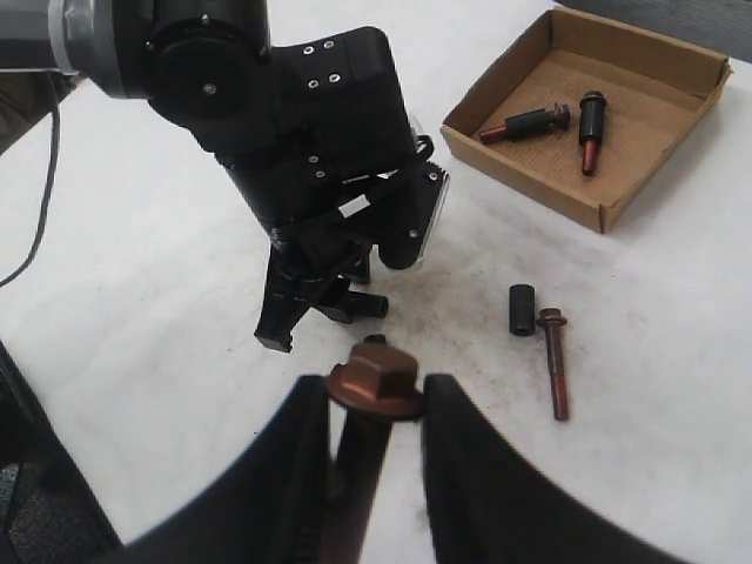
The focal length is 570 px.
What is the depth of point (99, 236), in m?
0.615
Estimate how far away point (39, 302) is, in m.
0.598
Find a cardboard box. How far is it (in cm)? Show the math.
Pixel: (659, 53)
Edges: (515, 188), (646, 31)
Size in the image = √((646 - 515)² + (188 - 31)²) = 204 px
Real size ≈ 15.9 cm
Distance from the camera = focal length · real size / size in the image = 570 · 15.9 / 204 = 44.4 cm
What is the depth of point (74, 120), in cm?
73.2
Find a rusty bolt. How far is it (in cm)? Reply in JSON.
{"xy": [373, 382], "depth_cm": 10.7}
